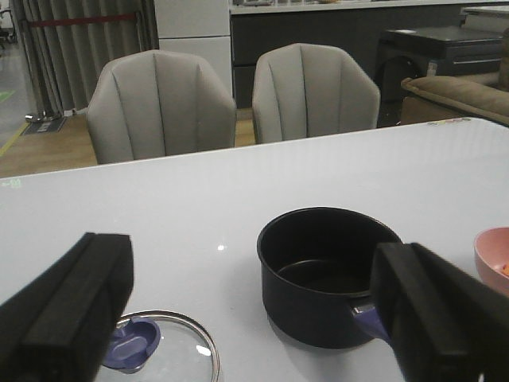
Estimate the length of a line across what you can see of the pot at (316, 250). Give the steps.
Actual size ≈ 17.2 cm
Opposite edges: (299, 340), (338, 208)
Size in the image = √((338 − 299)² + (340 − 208)²) = 138 px
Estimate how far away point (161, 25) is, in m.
2.96
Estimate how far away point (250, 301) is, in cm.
49.4
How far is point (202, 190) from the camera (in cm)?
76.8
